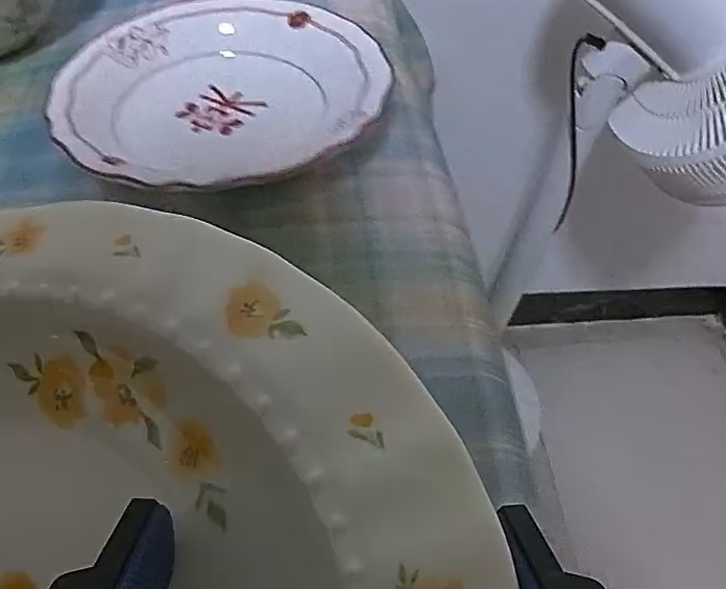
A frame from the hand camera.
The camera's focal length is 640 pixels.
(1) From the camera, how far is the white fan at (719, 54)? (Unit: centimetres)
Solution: 45.2 centimetres
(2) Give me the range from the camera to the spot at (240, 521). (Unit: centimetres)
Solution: 11.1 centimetres
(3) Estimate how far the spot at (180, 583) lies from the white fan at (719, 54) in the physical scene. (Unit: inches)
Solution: 21.3 inches
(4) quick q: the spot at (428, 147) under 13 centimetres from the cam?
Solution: no
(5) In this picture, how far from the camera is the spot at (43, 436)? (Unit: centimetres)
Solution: 12.7 centimetres
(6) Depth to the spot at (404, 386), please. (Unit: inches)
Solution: 4.3 inches
